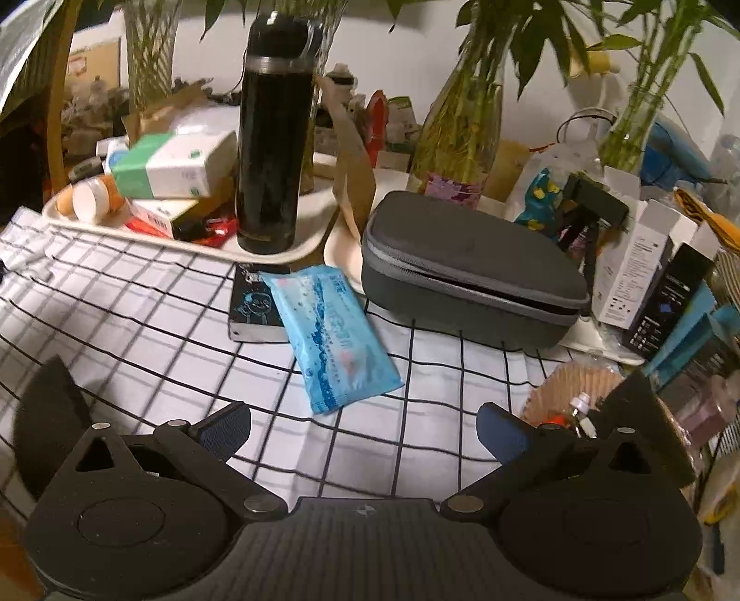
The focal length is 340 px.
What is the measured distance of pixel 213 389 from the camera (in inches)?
9.45

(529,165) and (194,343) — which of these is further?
(529,165)

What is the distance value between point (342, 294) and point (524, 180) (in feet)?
1.07

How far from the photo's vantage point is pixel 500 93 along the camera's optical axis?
34.2 cm

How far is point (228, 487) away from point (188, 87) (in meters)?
0.62

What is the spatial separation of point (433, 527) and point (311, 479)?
0.587 ft

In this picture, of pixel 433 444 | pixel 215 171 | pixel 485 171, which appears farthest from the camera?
pixel 485 171

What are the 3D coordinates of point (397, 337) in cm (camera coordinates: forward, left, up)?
(30.8, -2.8, -1.4)

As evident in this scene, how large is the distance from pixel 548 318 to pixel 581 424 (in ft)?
0.32

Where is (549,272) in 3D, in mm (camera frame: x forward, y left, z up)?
(279, -164, 44)

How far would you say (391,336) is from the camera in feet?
1.01

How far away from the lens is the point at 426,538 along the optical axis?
48 mm

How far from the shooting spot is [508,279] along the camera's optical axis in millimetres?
260

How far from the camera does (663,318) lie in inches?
11.72

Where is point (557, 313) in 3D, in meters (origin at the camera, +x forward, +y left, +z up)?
(0.263, -0.161, 0.007)

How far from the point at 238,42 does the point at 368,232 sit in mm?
936

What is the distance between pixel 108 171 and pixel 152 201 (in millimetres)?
147

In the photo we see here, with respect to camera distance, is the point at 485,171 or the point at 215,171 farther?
the point at 485,171

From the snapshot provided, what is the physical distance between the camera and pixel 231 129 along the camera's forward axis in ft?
1.17

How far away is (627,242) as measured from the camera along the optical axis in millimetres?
301

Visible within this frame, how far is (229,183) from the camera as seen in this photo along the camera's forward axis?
359 millimetres

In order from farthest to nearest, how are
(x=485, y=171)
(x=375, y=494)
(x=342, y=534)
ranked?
(x=485, y=171) → (x=375, y=494) → (x=342, y=534)

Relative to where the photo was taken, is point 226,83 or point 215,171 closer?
point 215,171
